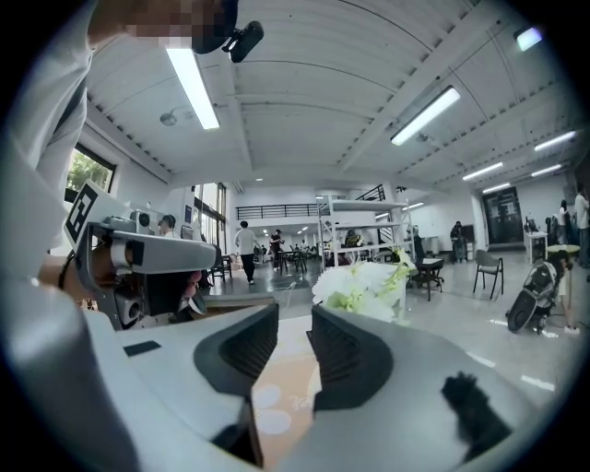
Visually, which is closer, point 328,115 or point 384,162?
point 328,115

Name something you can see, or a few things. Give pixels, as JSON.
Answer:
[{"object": "flowers", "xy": [363, 284]}]

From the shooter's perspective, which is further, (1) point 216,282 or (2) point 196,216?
(2) point 196,216

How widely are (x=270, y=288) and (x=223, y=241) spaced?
11.696 feet

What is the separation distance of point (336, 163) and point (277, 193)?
318.7 centimetres

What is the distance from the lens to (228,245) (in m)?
5.570

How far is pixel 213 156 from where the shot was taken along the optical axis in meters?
2.209

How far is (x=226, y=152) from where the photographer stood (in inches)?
86.15

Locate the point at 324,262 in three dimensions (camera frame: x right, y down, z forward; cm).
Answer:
(57.2, 49.6, 276.4)

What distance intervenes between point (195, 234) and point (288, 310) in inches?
104.15

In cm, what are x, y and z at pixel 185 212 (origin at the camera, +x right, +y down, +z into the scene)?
(-295.4, -67.6, 310.8)

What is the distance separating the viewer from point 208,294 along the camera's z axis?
265.4 centimetres

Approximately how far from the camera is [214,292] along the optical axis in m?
2.782

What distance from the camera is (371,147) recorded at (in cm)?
228.1

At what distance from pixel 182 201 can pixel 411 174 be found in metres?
6.385

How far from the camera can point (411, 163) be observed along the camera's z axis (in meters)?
2.682

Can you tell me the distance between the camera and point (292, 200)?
565.3 cm

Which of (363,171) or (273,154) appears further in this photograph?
(363,171)
